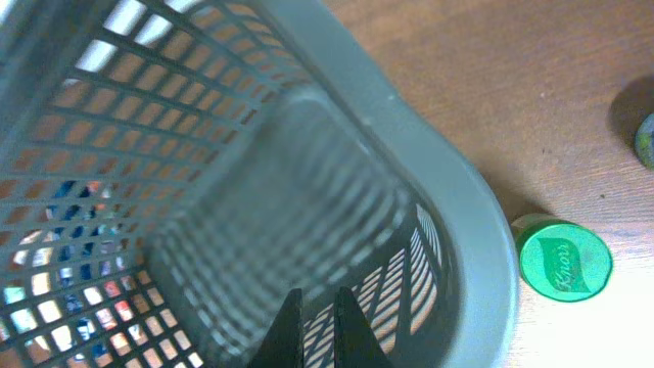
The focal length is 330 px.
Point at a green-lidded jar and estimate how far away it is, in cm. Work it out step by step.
Location: (566, 262)
Edge pixels: (545, 295), (570, 222)
Span in pixels = √((570 - 545)² + (295 - 222)²) = 77 px
True span ≈ 6.4 cm
Distance from the camera = focal length · true span / span in pixels = 330 · 6.4 / 77 = 27.4 cm
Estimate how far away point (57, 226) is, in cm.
35.1
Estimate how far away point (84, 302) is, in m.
0.39
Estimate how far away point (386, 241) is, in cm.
37.5
